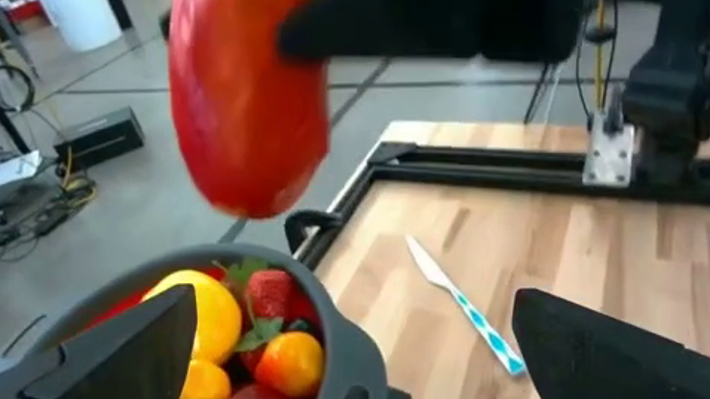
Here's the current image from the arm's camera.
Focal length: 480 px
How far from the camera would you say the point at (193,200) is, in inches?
Estimated at 97.7 in.
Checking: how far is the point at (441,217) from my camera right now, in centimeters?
Looks like 64.3 cm.
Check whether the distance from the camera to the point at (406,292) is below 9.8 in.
No
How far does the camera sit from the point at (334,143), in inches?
Its depth is about 105.5 in.
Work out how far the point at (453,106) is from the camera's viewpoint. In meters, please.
About 2.747 m from the camera.
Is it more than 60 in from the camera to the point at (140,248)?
Yes
